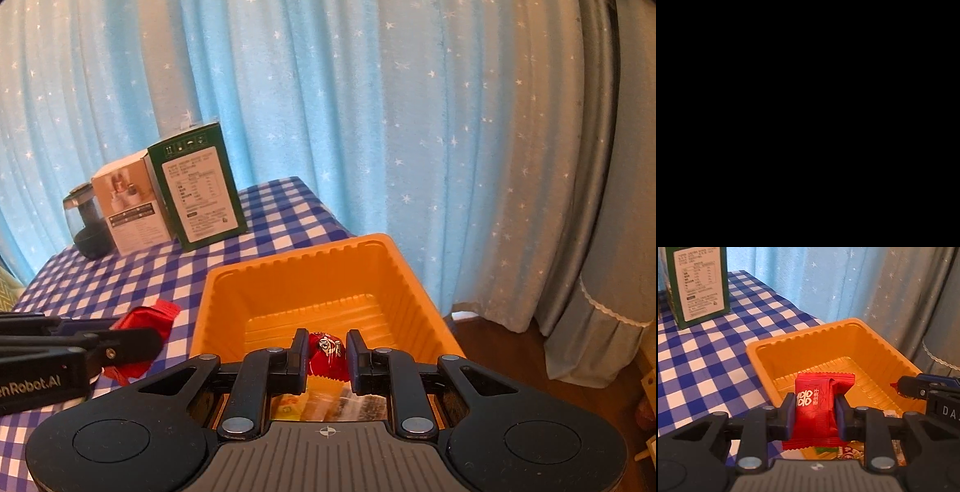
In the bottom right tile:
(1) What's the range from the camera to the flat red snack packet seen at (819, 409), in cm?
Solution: roughly 13.3 centimetres
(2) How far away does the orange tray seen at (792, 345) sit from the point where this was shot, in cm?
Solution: roughly 35.5 centimetres
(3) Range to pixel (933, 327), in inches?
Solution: roughly 44.2 inches
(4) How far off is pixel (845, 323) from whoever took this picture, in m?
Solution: roughly 0.394 metres
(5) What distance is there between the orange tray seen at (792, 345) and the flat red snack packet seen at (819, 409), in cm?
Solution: roughly 23.2 centimetres
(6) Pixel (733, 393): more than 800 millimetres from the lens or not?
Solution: no
